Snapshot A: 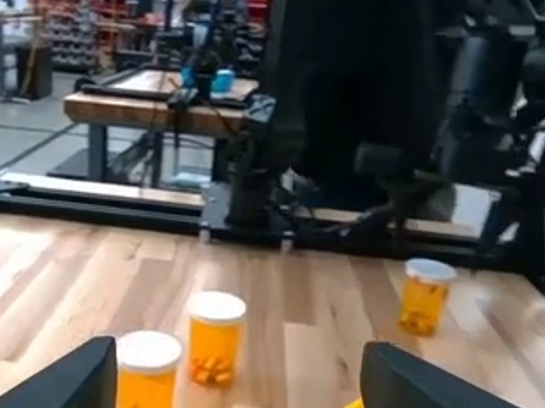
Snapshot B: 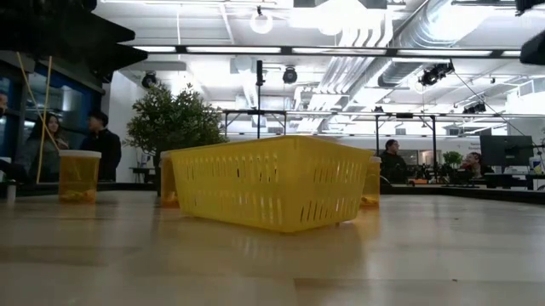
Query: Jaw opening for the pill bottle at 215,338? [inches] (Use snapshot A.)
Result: Around 1.6 in.
